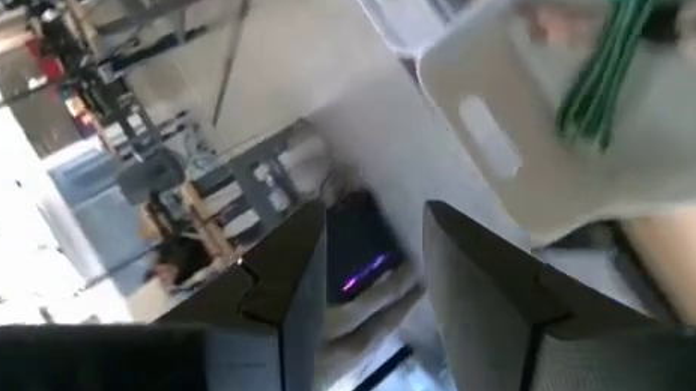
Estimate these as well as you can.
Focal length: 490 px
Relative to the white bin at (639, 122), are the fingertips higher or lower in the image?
In the image, the fingertips appear lower than the white bin at (639, 122).
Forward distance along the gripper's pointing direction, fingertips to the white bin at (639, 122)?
18.8 centimeters along the approach axis.
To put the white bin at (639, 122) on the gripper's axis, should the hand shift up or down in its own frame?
Go down.
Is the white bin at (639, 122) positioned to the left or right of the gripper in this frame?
Right!
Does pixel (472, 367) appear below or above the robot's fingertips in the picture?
In the picture, pixel (472, 367) is below the robot's fingertips.
